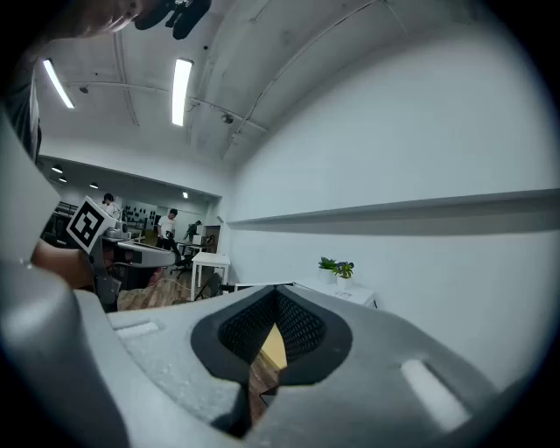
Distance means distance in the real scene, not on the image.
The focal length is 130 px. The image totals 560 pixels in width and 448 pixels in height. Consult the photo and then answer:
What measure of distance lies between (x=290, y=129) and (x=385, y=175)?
4.537 feet

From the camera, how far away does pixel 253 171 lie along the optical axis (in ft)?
7.268

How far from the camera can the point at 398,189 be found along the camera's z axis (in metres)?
0.539

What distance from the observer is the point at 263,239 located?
1834mm

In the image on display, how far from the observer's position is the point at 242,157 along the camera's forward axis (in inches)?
118.72

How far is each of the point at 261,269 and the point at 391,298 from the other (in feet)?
4.918

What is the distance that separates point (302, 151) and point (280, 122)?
1032 millimetres

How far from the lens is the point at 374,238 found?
74.2 centimetres

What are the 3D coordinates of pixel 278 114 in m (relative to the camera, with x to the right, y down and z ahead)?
(0.005, -1.691, 1.723)

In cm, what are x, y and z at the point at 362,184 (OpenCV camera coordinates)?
(51.4, -23.5, 71.2)

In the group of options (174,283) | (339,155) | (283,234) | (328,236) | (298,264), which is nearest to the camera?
(339,155)

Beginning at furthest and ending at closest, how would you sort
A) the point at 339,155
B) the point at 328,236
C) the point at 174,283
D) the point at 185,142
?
the point at 185,142, the point at 174,283, the point at 328,236, the point at 339,155

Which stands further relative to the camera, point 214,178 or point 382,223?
point 214,178

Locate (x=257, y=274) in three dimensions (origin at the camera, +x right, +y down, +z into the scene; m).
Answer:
(-0.296, 0.740, 1.807)

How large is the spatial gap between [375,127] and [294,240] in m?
1.177

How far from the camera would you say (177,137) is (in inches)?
96.31

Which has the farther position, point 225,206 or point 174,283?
point 225,206

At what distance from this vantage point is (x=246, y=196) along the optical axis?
7.383ft

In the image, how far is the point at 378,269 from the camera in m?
0.684

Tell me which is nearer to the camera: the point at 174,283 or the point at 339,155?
the point at 339,155

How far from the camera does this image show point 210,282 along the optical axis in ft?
4.264

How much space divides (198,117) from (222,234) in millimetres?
2656

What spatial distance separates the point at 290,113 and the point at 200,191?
100.62 inches
